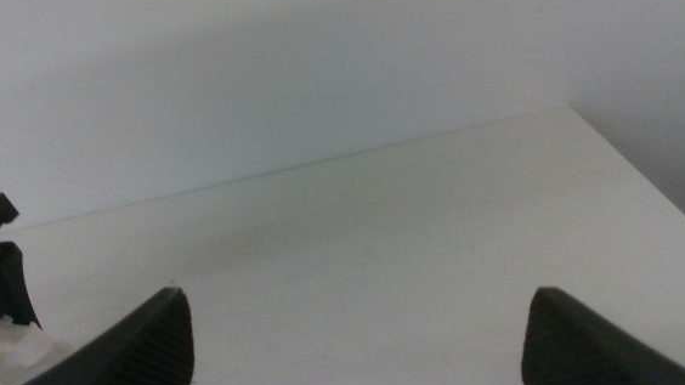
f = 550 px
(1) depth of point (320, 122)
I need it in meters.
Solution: 0.65
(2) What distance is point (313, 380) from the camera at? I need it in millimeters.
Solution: 372
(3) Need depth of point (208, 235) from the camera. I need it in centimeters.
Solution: 57
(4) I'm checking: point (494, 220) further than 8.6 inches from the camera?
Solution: Yes.
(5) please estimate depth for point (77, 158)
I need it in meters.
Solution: 0.67
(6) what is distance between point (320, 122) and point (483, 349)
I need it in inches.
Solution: 14
